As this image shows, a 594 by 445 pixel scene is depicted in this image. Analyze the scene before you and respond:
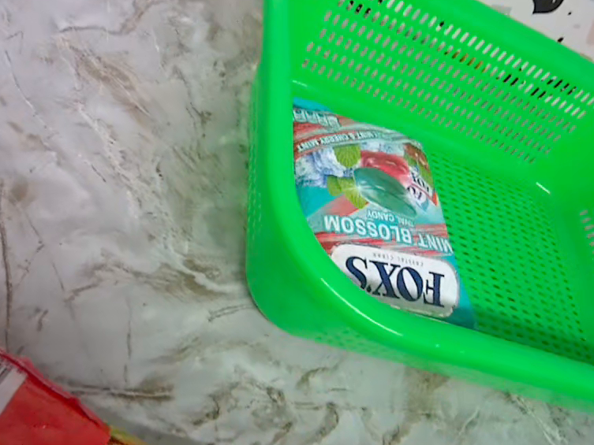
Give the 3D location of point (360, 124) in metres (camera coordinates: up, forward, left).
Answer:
(0.063, 0.380, -0.040)

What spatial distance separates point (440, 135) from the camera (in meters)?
0.468

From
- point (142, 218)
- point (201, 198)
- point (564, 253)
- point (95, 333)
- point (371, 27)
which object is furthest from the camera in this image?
point (564, 253)

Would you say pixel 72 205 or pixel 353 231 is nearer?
pixel 72 205

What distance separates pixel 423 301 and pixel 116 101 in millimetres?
218

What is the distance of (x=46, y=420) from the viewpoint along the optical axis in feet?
0.593

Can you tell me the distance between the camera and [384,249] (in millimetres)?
328

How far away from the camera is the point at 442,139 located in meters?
0.470

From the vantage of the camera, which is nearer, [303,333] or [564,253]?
[303,333]

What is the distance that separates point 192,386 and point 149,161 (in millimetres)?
127

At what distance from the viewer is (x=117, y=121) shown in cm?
31.2

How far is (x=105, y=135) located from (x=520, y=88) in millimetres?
322

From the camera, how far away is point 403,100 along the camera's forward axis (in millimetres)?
437

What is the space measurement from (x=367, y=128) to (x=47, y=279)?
0.233m

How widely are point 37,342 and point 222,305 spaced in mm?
101

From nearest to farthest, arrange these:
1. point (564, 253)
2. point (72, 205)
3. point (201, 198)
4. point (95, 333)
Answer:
point (95, 333) < point (72, 205) < point (201, 198) < point (564, 253)

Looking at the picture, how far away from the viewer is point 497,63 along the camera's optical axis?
1.419ft

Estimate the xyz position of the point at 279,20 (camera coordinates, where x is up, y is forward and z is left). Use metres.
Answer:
(0.098, 0.278, 0.011)

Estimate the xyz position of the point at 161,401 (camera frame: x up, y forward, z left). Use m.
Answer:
(-0.082, 0.252, 0.067)

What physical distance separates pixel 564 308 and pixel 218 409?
0.996ft

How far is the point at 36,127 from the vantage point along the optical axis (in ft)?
0.917

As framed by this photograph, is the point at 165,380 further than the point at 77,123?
No

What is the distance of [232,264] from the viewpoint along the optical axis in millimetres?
310
